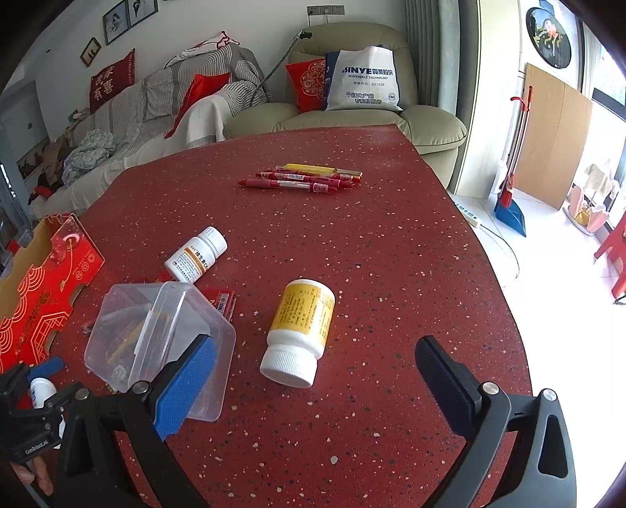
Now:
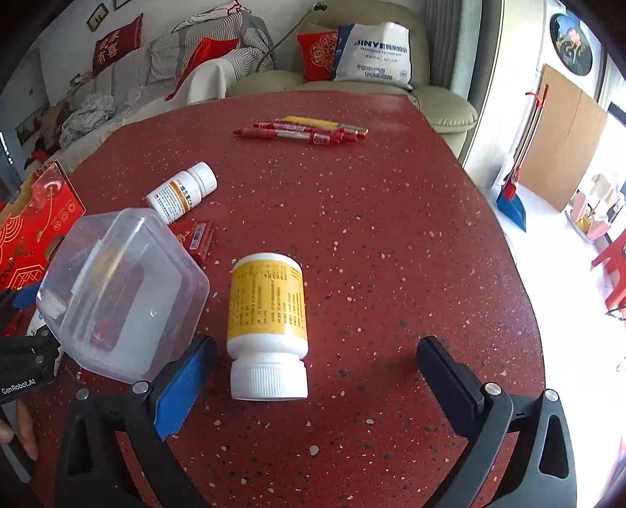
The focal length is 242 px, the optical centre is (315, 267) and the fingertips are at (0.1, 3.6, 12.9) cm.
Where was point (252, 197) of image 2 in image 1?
[264, 252]
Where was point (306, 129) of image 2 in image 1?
[305, 178]
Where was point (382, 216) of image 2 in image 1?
[379, 262]
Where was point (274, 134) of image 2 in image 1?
[276, 184]
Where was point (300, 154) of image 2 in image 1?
[302, 204]
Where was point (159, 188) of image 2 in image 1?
[176, 254]
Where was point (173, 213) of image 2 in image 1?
[192, 277]
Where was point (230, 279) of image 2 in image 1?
[255, 329]
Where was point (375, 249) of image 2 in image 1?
[373, 294]
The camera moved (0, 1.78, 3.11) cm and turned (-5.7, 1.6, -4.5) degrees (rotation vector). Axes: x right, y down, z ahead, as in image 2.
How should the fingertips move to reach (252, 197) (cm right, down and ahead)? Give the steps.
Match in image 1: (264, 252)
Lens distortion: too large to triangulate
Estimated depth ≈ 19.0 cm
Right of the camera ≈ -5.2 cm
Down from the camera ≈ -5.8 cm
Offset = (right, down, depth) - fingertips = (-5.2, -5.8, 19.0) - (0.1, 3.6, 12.9) = (-5.3, -9.4, 6.1) cm
If I closed now, would that point be between the fingertips? no
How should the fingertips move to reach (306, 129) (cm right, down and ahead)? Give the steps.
Match in image 1: (305, 178)
Lens distortion: too large to triangulate
Estimated depth ≈ 25.0 cm
Right of the camera ≈ -1.0 cm
Down from the camera ≈ -16.1 cm
Offset = (right, down, depth) - fingertips = (-1.0, -16.1, 25.0) - (0.1, 3.6, 12.9) = (-1.1, -19.7, 12.1) cm
If I closed now, would that point be between the fingertips? no
